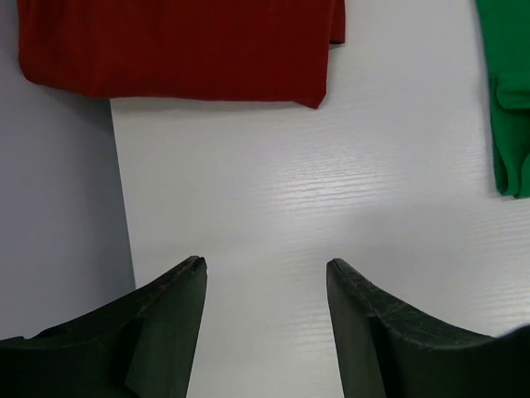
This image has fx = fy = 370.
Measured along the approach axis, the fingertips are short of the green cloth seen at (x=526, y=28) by 18.9 centimetres.
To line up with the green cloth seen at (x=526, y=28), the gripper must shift right.
